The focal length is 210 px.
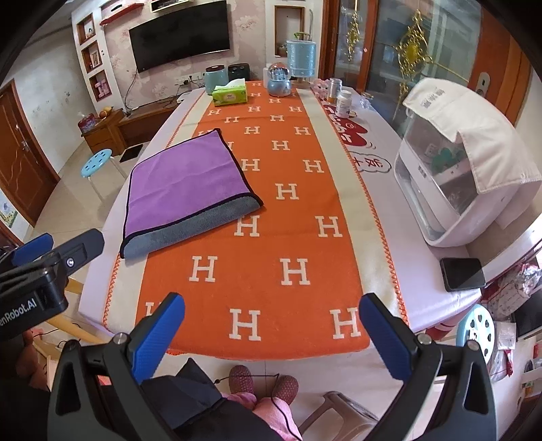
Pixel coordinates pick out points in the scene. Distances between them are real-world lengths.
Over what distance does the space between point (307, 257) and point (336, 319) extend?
0.11 metres

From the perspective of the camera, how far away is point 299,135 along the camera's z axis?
54.8 cm

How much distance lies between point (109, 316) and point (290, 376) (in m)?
0.85

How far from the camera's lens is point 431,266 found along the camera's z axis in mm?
321

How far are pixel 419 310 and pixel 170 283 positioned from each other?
431mm

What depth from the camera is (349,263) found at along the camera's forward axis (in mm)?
332

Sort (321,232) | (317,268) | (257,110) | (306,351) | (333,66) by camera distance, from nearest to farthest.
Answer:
(306,351), (317,268), (321,232), (257,110), (333,66)

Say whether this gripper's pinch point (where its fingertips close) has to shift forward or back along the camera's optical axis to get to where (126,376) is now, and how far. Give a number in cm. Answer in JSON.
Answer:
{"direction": "back", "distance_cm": 8.3}

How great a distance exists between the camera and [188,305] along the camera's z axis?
0.960 feet

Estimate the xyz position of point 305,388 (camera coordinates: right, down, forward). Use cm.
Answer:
(16.0, 75.0, 78.8)

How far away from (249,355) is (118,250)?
1.088ft

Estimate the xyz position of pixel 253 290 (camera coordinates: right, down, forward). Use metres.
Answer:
(-0.029, 0.088, 0.308)

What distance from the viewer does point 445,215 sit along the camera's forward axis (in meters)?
0.27

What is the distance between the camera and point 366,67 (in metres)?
0.70

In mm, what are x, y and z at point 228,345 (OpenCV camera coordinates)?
(-63, 161, 261)

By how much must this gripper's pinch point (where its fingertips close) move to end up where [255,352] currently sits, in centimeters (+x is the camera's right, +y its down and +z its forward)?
(-2.4, 13.1, 12.8)

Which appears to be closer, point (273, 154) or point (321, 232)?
point (321, 232)

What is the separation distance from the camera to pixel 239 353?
0.26 metres

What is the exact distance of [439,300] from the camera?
281 millimetres

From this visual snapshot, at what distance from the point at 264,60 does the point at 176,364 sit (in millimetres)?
2691

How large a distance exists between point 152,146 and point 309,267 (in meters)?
0.61

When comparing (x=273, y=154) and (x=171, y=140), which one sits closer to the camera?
(x=273, y=154)

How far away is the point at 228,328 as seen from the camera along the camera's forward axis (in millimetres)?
276

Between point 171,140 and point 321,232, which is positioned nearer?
point 321,232

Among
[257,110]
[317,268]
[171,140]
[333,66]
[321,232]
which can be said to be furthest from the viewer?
[333,66]

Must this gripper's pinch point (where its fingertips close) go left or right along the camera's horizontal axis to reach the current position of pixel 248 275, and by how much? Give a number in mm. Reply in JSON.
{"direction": "left", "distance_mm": 38}

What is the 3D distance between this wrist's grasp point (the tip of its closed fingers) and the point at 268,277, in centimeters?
19.4
